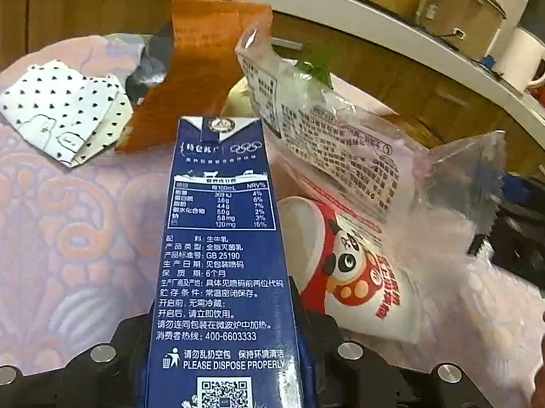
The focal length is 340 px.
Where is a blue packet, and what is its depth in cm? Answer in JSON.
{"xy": [224, 373], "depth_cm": 7.3}
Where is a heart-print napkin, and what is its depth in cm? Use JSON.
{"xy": [71, 116], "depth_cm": 19.1}
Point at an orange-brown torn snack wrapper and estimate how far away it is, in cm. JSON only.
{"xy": [208, 28], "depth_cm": 14.7}
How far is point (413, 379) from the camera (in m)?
0.068
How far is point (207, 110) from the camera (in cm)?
19.5
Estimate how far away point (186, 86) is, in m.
0.167
